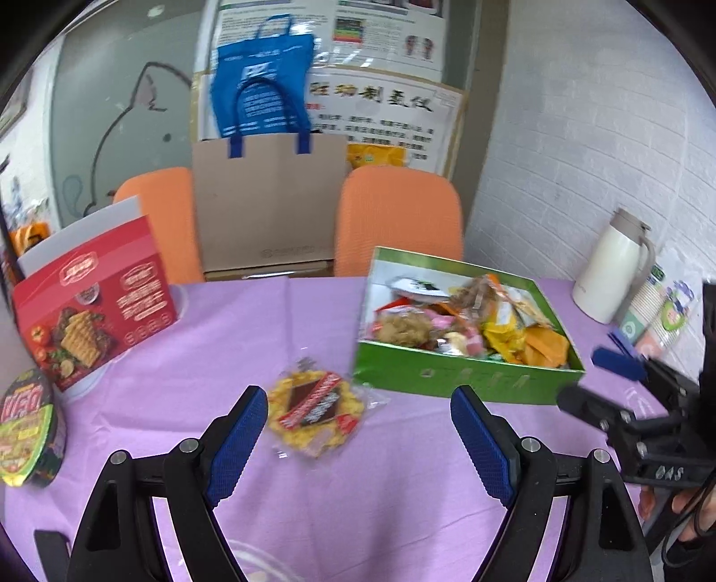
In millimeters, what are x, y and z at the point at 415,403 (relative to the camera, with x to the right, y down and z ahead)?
(60, 95, 282)

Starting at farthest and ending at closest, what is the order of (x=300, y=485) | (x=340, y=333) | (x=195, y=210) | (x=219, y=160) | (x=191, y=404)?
1. (x=195, y=210)
2. (x=219, y=160)
3. (x=340, y=333)
4. (x=191, y=404)
5. (x=300, y=485)

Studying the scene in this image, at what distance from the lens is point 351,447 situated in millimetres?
236

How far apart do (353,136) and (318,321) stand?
2.517 ft

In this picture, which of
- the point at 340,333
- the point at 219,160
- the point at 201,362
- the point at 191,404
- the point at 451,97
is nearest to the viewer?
the point at 191,404

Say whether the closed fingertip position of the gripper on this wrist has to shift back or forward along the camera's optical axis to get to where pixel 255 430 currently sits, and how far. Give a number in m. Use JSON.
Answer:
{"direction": "back", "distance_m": 0.038}

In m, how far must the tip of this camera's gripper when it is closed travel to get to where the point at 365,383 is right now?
0.163

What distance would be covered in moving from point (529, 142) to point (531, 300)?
67.5 cm

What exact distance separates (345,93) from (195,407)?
3.142 ft

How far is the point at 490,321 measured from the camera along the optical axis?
30.3 cm

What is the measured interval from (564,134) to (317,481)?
982 millimetres

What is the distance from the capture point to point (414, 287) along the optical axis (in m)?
0.355

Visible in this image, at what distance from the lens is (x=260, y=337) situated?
1.079 ft

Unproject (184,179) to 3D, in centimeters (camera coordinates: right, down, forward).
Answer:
(-49.7, -38.4, 59.9)

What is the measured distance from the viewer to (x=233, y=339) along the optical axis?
12.62 inches

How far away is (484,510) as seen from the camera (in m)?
0.189

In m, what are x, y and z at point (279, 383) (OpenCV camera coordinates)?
(-0.076, 0.065, 0.249)

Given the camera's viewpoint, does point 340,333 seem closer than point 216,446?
No

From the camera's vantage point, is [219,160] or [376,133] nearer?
[219,160]

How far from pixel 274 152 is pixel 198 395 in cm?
60.6

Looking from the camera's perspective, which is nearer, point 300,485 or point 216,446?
point 216,446

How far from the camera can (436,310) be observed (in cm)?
32.2

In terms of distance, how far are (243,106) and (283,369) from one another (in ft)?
2.464

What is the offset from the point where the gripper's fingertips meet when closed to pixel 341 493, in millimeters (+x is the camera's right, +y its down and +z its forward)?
(-15, 117, 69)

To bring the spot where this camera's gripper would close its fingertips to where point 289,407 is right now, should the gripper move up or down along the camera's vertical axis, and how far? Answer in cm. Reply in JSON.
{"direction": "down", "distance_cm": 4.6}

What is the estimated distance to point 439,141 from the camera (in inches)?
34.03

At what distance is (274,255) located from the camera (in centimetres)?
75.4
